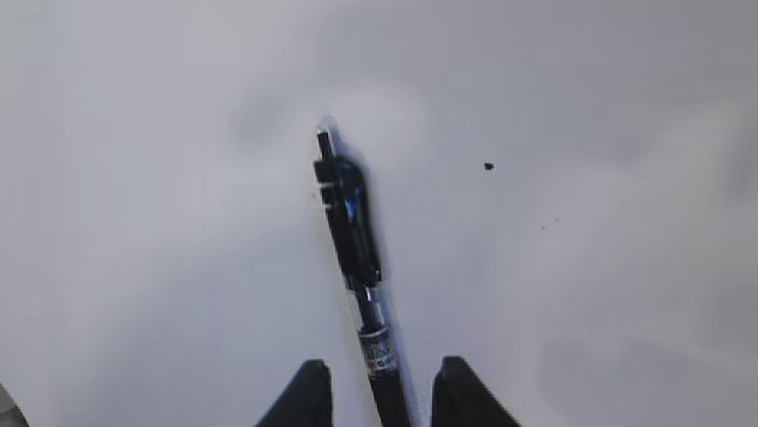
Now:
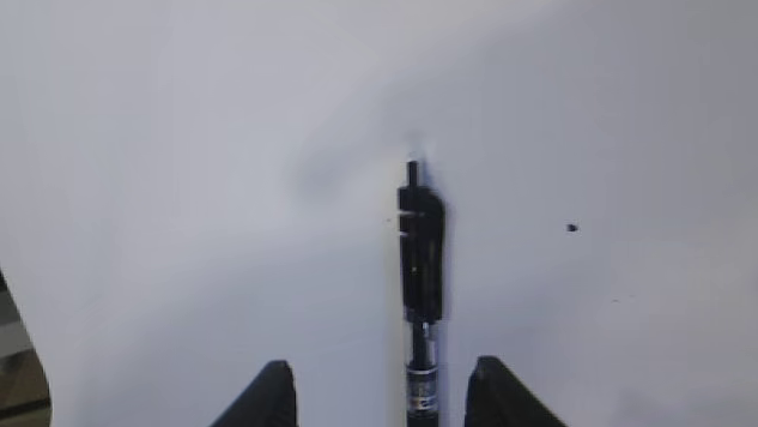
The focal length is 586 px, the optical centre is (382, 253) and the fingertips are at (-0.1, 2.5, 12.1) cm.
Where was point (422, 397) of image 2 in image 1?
[377, 358]
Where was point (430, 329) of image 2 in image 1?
[373, 292]
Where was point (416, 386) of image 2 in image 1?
[370, 349]
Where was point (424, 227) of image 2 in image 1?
[345, 195]
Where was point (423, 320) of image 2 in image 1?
[364, 285]
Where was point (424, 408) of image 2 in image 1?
[383, 368]
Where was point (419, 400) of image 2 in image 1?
[376, 361]
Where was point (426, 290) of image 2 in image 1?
[362, 256]
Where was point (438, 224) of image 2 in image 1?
[359, 190]
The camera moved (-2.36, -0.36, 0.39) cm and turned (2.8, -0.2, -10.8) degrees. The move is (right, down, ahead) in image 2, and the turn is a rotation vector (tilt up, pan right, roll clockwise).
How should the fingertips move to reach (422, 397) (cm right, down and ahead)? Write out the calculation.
Match in image 1: (377, 358)
Lens distortion: small
Without the rotation = (377, 358) rotated by (-2.8, 0.2, 10.8) degrees = (357, 385)
Parallax in x = 357 - 422 = -65 px
Pixels from centre = 357 - 382 = -25 px
Depth = (focal length * move right - pixels from centre * move ahead) / parallax = (586 * (-2.36) - (-25) * 0.39) / (-65) = (-1382.96 - (-9.75)) / (-65) = -1373.21 / (-65) = 21.1 cm
Right of the camera = (x - centre x) * depth / focal length = (422 - 382) * 21.1 / 586 = 1.4 cm
Down from the camera = (y - centre y) * depth / focal length = (397 - 253) * 21.1 / 586 = 5.2 cm
Offset = (right, down, depth) - fingertips = (1.4, 5.2, 21.1) - (-0.1, 2.5, 12.1) = (1.5, 2.7, 9.0) cm
Is that point where the fingertips would close? no
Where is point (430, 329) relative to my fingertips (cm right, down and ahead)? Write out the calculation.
Match in image 1: (373, 292)
Lens distortion: small
Without the rotation = (373, 292) rotated by (-2.8, 0.2, 10.8) degrees = (365, 319)
Parallax in x = 365 - 430 = -65 px
Pixels from centre = 365 - 382 = -17 px
Depth = (focal length * move right - pixels from centre * move ahead) / parallax = (586 * (-2.36) - (-17) * 0.39) / (-65) = (-1382.96 - (-6.63)) / (-65) = -1376.33 / (-65) = 21.2 cm
Right of the camera = (x - centre x) * depth / focal length = (430 - 382) * 21.2 / 586 = 1.7 cm
Down from the camera = (y - centre y) * depth / focal length = (329 - 253) * 21.2 / 586 = 2.7 cm
Offset = (right, down, depth) - fingertips = (1.7, 2.7, 21.2) - (-0.1, 2.5, 12.1) = (1.8, 0.2, 9.1) cm
Is that point where the fingertips would close? no
